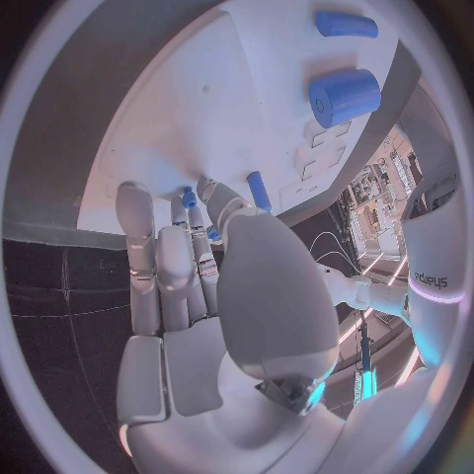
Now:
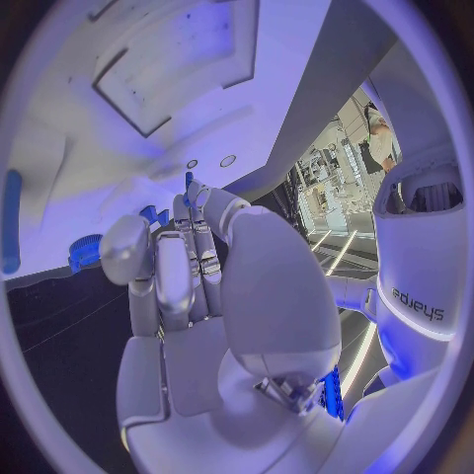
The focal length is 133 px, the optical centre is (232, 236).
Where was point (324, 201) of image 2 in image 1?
[376, 221]
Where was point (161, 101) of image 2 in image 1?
[311, 170]
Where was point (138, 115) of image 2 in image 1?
[304, 174]
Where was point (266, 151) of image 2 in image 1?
[330, 181]
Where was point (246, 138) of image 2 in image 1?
[323, 176]
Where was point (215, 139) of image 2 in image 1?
[311, 178]
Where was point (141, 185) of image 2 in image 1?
[273, 196]
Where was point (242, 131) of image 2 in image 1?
[322, 174]
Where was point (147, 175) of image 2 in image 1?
[279, 192]
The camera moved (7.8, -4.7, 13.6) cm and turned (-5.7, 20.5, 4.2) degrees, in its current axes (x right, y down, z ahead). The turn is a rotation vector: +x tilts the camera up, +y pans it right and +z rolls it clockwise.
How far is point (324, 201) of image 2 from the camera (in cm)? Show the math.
Match in image 1: (376, 221)
Lens distortion: too large to triangulate
Depth ~ 277.2 cm
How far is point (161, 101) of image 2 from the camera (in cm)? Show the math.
Match in image 1: (311, 170)
Lens distortion: too large to triangulate
Depth ~ 4.5 cm
